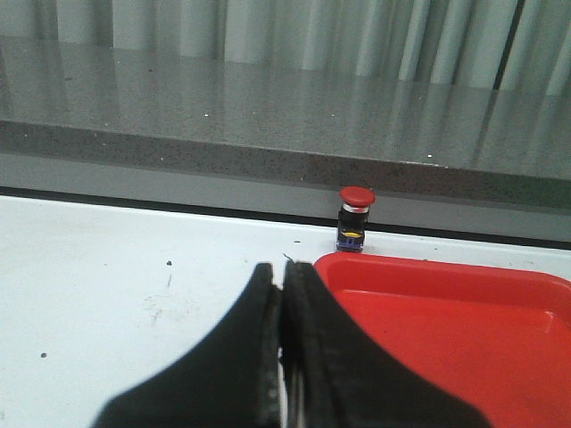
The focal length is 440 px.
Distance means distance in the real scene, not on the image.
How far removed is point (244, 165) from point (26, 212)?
25.8cm

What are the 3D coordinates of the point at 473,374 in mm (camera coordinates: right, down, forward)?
(147, 142, 346)

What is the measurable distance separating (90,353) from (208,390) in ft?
1.027

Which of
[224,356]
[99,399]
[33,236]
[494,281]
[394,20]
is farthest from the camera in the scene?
[394,20]

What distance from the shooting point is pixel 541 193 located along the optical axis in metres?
0.528

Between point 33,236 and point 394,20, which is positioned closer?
point 33,236

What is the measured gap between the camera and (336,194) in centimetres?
54.4

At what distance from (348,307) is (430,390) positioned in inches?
13.86

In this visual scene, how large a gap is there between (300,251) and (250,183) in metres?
0.110

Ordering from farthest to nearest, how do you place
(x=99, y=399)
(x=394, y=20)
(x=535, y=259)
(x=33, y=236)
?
1. (x=394, y=20)
2. (x=535, y=259)
3. (x=33, y=236)
4. (x=99, y=399)

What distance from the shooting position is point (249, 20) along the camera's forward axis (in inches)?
42.89

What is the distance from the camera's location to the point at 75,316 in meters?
0.366

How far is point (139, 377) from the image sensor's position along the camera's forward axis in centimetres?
31.5

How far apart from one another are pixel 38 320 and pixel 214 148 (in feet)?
0.827

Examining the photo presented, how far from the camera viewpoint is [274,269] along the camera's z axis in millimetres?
457

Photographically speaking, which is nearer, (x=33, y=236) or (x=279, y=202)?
(x=33, y=236)

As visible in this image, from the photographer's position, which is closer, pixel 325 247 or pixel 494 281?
pixel 494 281

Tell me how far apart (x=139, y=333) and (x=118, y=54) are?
2.741ft

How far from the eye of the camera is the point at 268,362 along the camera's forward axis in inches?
3.02

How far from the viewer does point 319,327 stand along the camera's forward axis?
8.5cm

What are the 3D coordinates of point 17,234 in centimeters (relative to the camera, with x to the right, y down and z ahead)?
(-28.6, 4.2, 47.0)

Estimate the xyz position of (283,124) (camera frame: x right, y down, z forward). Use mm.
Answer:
(-4, -100, 623)

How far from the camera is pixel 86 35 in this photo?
110.0cm
